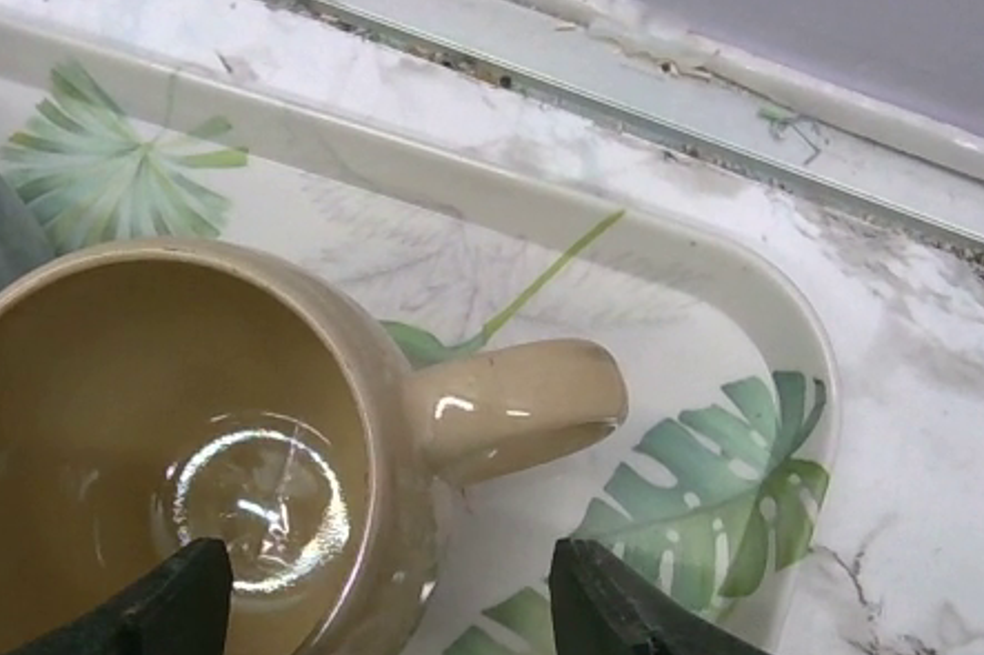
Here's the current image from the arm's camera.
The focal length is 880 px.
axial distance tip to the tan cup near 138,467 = 0.036 meters
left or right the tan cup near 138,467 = left
